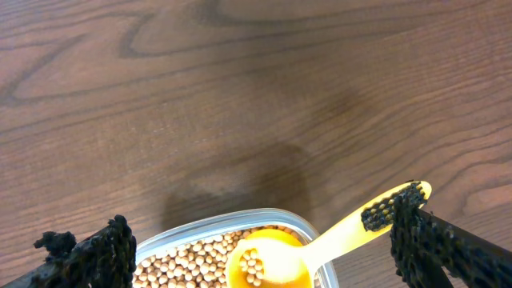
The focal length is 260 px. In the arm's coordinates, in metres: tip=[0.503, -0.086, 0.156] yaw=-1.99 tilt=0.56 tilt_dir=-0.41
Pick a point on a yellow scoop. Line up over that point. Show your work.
Yellow scoop: pixel (292, 260)
Spot straight below the gripper: (254, 208)
Error right in the picture ≈ 0.026 m
Error up in the picture ≈ -0.034 m
Picture right, in the arm's axes = (cos(yaw), sin(yaw)) = (cos(-1.99), sin(-1.99)) = (-0.407, -0.913)
Picture up, in the arm's axes = (-sin(yaw), cos(yaw)) = (0.913, -0.407)
Move = error right * picture right + error up * picture up = 0.026 * (-0.407, -0.913) + (-0.034) * (0.913, -0.407) = (-0.042, -0.010) m
Goal = tip + move = (0.503, -0.086) + (-0.042, -0.010) = (0.461, -0.096) m
Length of the move = sqrt((-0.042)^2 + (-0.010)^2) = 0.043 m
Lined up to begin with (within 0.02 m)? 0.043 >= 0.02, so no
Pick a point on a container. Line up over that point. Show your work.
Container: pixel (241, 220)
Spot straight below the gripper: (254, 208)
Error right in the picture ≈ -0.010 m
Error up in the picture ≈ -0.008 m
Picture right, in the arm's axes = (cos(yaw), sin(yaw)) = (cos(-1.99), sin(-1.99)) = (-0.407, -0.913)
Picture up, in the arm's axes = (-sin(yaw), cos(yaw)) = (0.913, -0.407)
Move = error right * picture right + error up * picture up = -0.010 * (-0.407, -0.913) + (-0.008) * (0.913, -0.407) = (-0.003, 0.012) m
Goal = tip + move = (0.503, -0.086) + (-0.003, 0.012) = (0.500, -0.074) m
Length of the move = sqrt((-0.003)^2 + 0.012^2) = 0.012 m
Lined up to begin with (within 0.02 m)? 0.012 < 0.02, so yes
